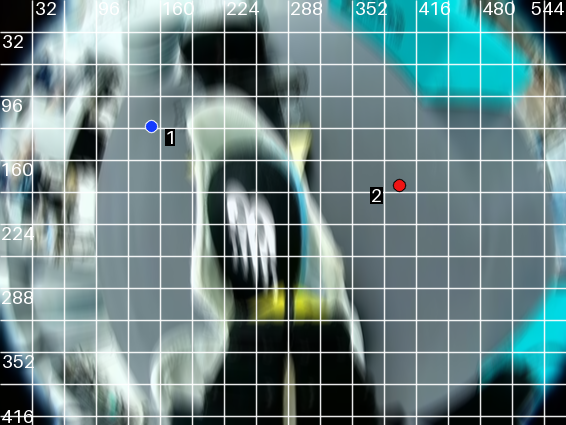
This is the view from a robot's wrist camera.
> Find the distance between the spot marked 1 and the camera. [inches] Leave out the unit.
11.2
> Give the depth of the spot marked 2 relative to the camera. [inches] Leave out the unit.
6.9
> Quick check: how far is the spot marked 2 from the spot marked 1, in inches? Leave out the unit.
16.1
